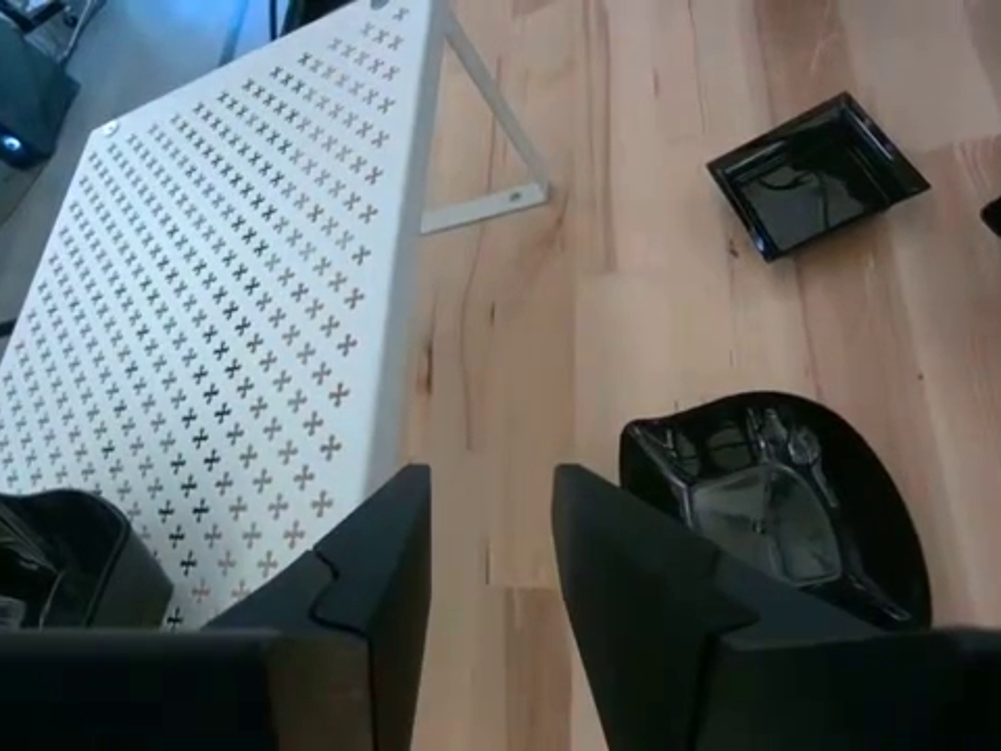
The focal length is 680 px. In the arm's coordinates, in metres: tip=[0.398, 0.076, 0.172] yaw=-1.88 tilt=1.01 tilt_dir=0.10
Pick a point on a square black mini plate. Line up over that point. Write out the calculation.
Square black mini plate: pixel (820, 174)
Spot straight below the gripper: (735, 652)
Gap right in the image ≈ 0.079 m
Gap up in the image ≈ 0.180 m
Image right, in the arm's axes = (cos(yaw), sin(yaw)) = (cos(-1.88), sin(-1.88)) = (-0.304, -0.953)
Image up, in the arm's axes = (-sin(yaw), cos(yaw)) = (0.953, -0.304)
Move = gap right × image right + gap up × image up = 0.079 × (-0.304, -0.953) + 0.180 × (0.953, -0.304) = (0.148, -0.130) m
Goal = tip + move = (0.398, 0.076) + (0.148, -0.130) = (0.546, -0.054) m
Distance to move = √(0.148² + (-0.130)²) = 0.197 m
Lined up before the move (within 0.02 m)? 0.197 ≥ 0.02, so no
